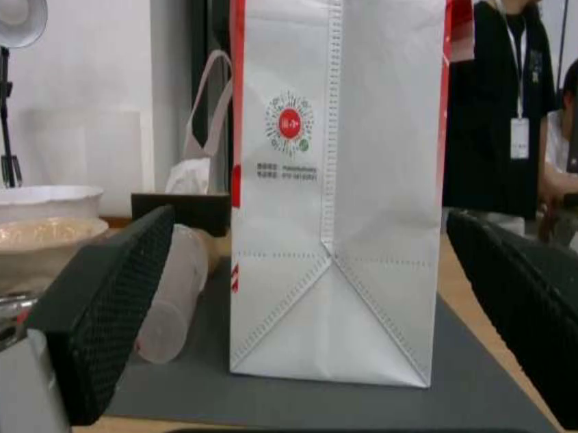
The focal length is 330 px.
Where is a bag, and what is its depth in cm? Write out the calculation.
Position in the image: (342, 71)
Endpoints: (233, 176), (441, 185)
Apparent span = √((441 - 233)² + (185 - 176)²) = 208 px
Physical span ≈ 18.0 cm
Distance from the camera = focal length · physical span / apparent span = 330 · 18.0 / 208 = 28.6 cm
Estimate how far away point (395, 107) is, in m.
0.28
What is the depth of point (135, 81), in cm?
83.1
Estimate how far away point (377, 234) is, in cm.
29.7
